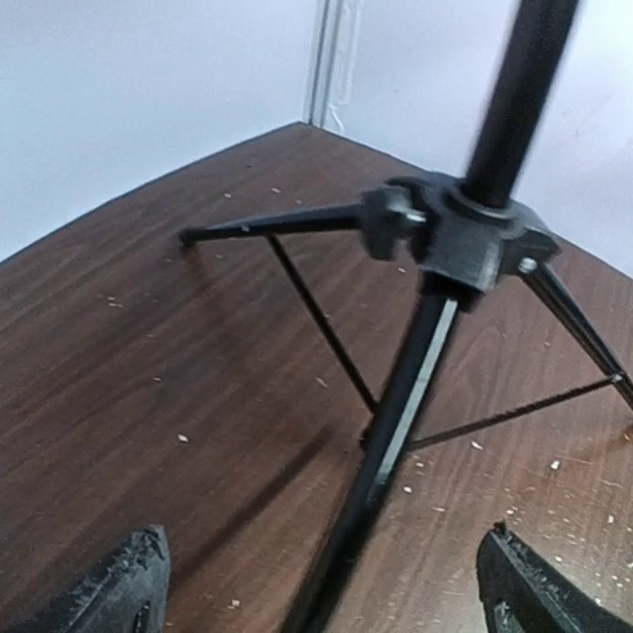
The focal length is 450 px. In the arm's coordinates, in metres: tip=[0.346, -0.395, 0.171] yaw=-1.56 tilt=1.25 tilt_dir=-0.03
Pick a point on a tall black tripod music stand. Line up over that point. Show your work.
Tall black tripod music stand: pixel (470, 235)
Spot straight below the gripper: (307, 593)
Gap right in the image ≈ 0.041 m
Gap up in the image ≈ 0.085 m
Image right, in the arm's axes = (cos(yaw), sin(yaw)) = (cos(-1.56), sin(-1.56)) = (0.011, -1.000)
Image up, in the arm's axes = (-sin(yaw), cos(yaw)) = (1.000, 0.011)
Move = gap right * image right + gap up * image up = 0.041 * (0.011, -1.000) + 0.085 * (1.000, 0.011) = (0.085, -0.040) m
Goal = tip + move = (0.346, -0.395) + (0.085, -0.040) = (0.431, -0.435) m
Distance to move = sqrt(0.085^2 + (-0.040)^2) = 0.094 m
Lined up before the move (within 0.02 m)? 0.094 >= 0.02, so no
